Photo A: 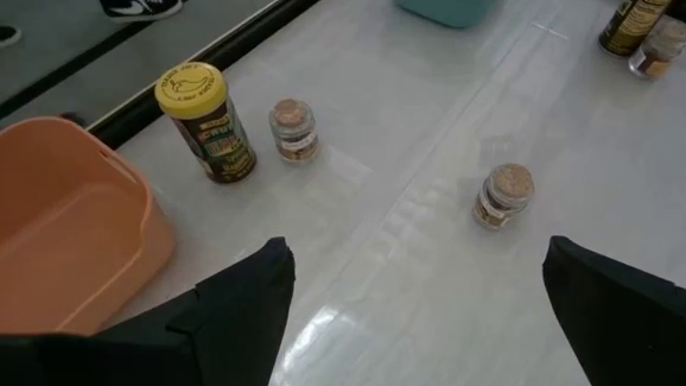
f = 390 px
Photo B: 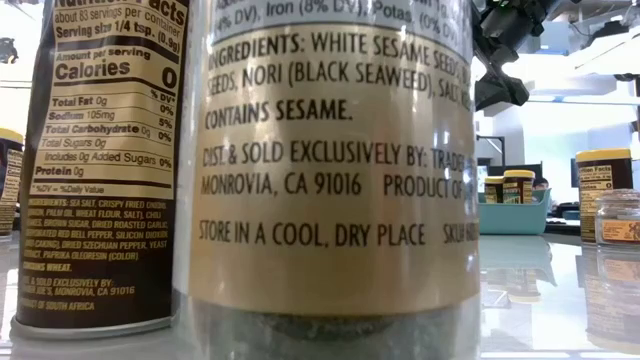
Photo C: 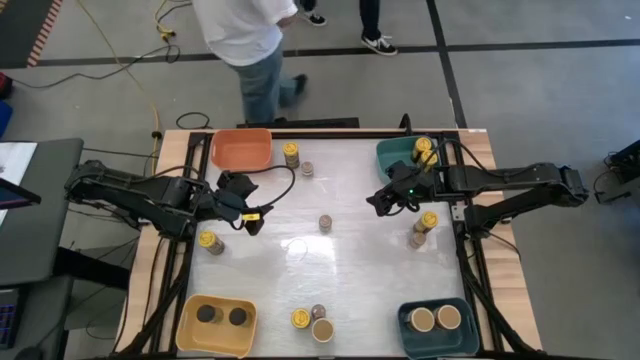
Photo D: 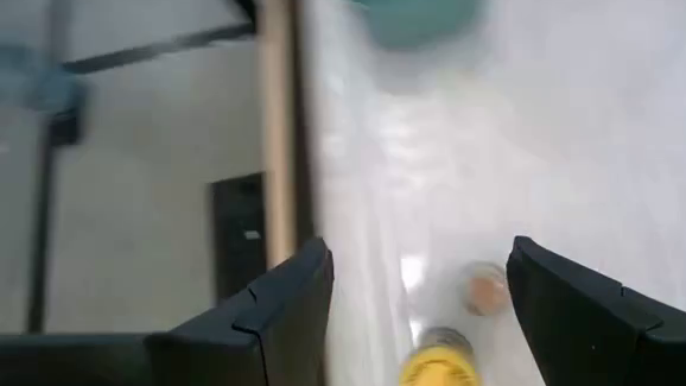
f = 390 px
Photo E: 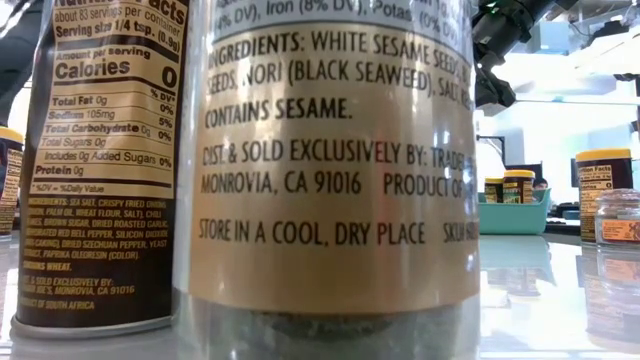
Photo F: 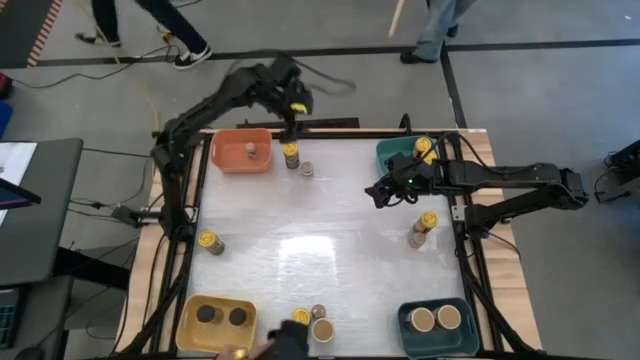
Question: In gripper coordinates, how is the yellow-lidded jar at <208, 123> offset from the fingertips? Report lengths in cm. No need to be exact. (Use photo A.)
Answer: I'd say 15 centimeters left, 0 centimeters up and 20 centimeters forward.

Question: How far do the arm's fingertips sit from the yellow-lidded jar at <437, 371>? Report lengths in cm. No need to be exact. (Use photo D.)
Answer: Distance is 14 centimeters.

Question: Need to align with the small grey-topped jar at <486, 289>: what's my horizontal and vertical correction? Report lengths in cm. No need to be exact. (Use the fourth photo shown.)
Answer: About 6 centimeters right and 10 centimeters down.

